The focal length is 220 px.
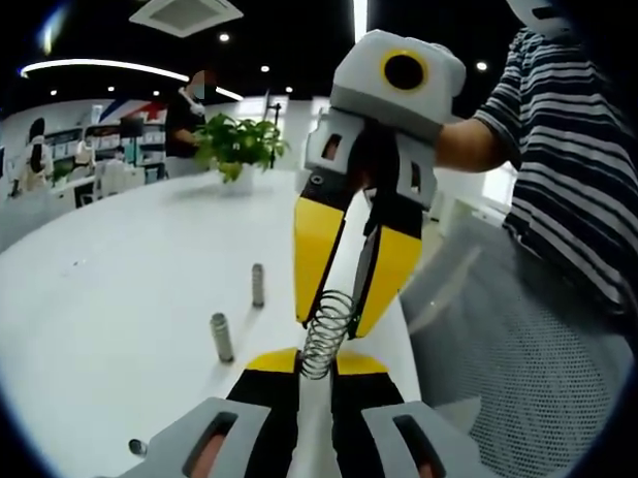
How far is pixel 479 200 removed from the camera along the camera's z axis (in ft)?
10.016

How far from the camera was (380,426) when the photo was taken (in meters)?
0.043

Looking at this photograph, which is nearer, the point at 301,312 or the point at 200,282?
the point at 301,312

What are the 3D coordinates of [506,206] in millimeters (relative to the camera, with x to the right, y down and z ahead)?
(2999, -554, 2526)

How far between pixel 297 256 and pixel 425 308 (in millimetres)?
281

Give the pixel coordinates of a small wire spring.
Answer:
[325, 333]

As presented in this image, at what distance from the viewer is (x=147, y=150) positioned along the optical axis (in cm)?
338.2

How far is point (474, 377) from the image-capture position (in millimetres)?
150

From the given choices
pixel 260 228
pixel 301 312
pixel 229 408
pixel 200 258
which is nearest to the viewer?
pixel 229 408

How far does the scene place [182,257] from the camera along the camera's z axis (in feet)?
1.094

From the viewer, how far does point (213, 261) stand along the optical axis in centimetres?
33.7

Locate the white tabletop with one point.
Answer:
[117, 271]

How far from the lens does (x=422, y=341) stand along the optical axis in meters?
0.261

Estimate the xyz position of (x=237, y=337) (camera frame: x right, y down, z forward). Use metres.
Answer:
(-0.087, 0.104, 0.205)

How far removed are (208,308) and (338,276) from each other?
0.674ft

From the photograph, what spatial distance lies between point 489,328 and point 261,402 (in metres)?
0.248

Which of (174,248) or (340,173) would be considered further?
(174,248)

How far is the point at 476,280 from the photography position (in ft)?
0.744

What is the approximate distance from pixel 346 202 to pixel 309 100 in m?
4.908
